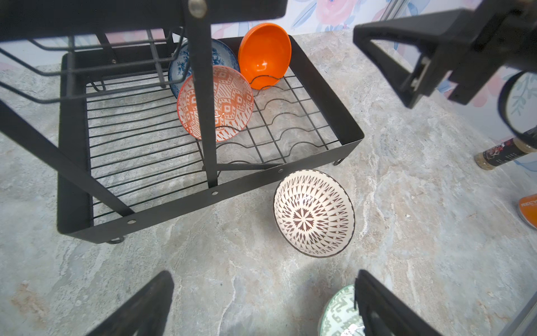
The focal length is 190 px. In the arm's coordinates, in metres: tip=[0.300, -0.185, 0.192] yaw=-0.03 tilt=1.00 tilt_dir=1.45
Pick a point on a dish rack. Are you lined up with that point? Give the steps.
Dish rack: pixel (174, 207)
Spot straight below the gripper: (243, 286)
Error right in the picture ≈ -0.090 m
Error up in the picture ≈ 0.077 m
Picture right, in the arm's axes = (cos(yaw), sin(yaw)) = (cos(-0.03), sin(-0.03)) = (1.000, -0.030)
Picture up, in the arm's axes = (-sin(yaw), cos(yaw)) = (0.030, 1.000)
Move = error right × picture right + error up × picture up = -0.090 × (1.000, -0.030) + 0.077 × (0.030, 1.000) = (-0.088, 0.080) m
Goal = tip + move = (0.300, -0.185) + (-0.088, 0.080) = (0.212, -0.105) m
Distance to move = √((-0.088)² + 0.080²) = 0.119 m
Lined up (within 0.02 m)? 0.119 ≥ 0.02, so no
